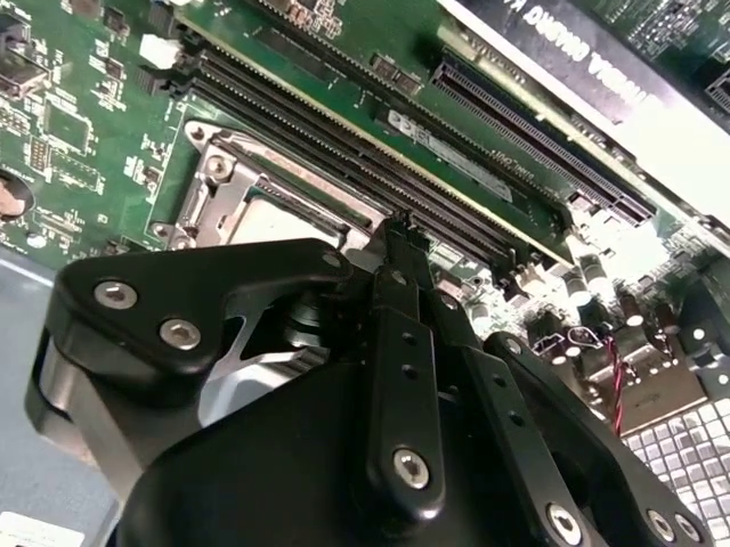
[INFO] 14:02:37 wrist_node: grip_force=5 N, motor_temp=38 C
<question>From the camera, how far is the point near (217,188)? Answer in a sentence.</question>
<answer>The camera is separated from the point near (217,188) by 17.5 cm.</answer>
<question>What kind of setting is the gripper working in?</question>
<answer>inside an open computer case</answer>
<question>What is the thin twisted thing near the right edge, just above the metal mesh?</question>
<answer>It is a twisted red and black wire.</answer>
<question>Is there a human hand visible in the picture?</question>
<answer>No, there is no human hand in view.</answer>
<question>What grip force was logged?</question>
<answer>The logged grip force was 5 N.</answer>
